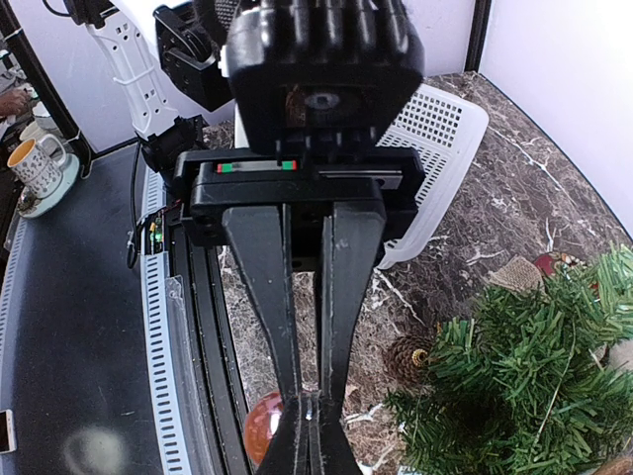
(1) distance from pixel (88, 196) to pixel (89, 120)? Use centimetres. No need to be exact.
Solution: Close to 18 centimeters.
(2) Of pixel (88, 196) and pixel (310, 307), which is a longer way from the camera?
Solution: That's pixel (88, 196).
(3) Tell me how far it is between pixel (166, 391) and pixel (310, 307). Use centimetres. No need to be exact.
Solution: I get 22 centimeters.
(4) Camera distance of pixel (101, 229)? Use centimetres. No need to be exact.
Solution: 55 centimeters, roughly.
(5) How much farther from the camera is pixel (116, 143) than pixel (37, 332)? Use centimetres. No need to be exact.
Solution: About 26 centimeters further away.
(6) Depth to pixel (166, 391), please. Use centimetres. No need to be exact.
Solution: Roughly 38 centimeters.
